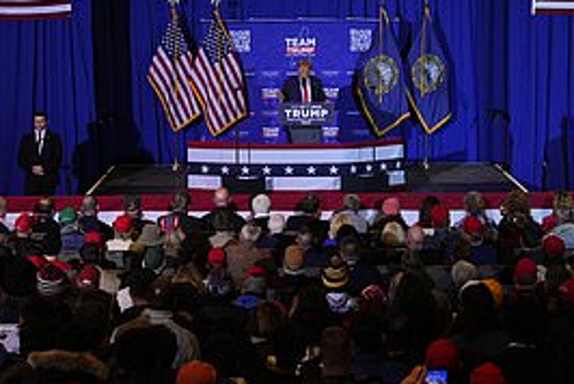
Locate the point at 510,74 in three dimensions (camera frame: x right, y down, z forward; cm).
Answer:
(294, -155, 2033)

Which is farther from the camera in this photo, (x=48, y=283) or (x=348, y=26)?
(x=348, y=26)

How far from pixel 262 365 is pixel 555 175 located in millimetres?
14136

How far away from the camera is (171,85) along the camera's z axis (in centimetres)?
2059

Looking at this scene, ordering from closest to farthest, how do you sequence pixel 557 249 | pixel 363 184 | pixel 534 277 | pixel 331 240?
1. pixel 534 277
2. pixel 557 249
3. pixel 331 240
4. pixel 363 184

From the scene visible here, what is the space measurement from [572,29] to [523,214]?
8516mm

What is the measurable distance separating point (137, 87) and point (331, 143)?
3867 mm

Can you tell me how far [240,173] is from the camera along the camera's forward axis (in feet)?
60.5

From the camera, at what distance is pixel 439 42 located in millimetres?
21520

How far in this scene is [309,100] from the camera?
19.6 metres

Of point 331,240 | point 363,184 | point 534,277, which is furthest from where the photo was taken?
point 363,184

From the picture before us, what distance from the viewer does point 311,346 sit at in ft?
24.2

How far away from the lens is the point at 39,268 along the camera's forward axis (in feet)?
29.2

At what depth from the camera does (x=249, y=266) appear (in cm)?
1021

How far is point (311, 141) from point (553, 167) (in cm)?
367

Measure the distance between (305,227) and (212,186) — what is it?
8.31 metres

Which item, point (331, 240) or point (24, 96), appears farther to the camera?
point (24, 96)

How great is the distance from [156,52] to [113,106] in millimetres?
1141

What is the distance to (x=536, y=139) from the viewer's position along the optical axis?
20622mm

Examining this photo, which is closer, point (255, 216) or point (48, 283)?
point (48, 283)

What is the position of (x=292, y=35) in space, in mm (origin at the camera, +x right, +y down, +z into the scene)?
(73, -2107, 20790)

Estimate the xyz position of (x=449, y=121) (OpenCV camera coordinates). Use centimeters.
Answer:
(228, -98, 2163)

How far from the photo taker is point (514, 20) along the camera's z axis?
20.2 m
